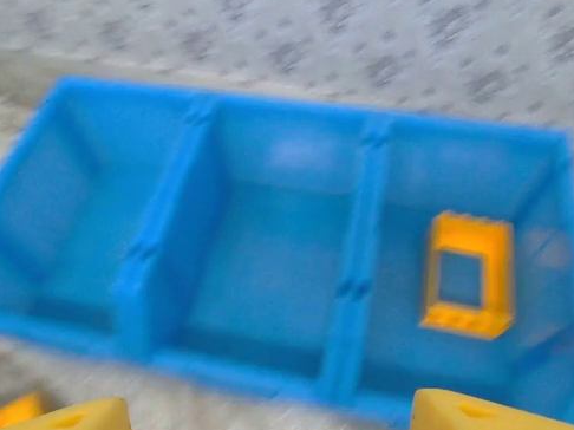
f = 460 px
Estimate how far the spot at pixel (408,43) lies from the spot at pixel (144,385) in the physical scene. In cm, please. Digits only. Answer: 43.4
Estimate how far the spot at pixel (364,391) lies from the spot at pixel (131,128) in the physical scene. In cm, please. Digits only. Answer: 33.0
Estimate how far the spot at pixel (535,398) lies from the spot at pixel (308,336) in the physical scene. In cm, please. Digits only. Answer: 17.6
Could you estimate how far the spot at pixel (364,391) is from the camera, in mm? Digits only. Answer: 373
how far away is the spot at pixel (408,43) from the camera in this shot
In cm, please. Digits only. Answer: 51.0
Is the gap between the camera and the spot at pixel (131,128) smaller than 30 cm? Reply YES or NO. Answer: NO.
